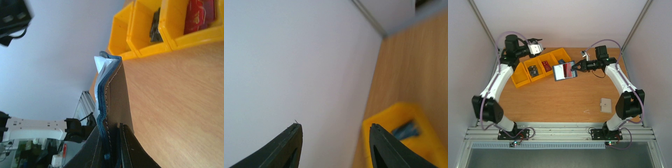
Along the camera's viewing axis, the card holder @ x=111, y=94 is 8.4 cm out.
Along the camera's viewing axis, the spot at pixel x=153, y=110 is 38.6 cm out.
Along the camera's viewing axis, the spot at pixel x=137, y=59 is 48.9 cm out.
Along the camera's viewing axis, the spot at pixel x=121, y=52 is 54.5 cm out.
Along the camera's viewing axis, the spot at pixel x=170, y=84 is 35.6 cm out.
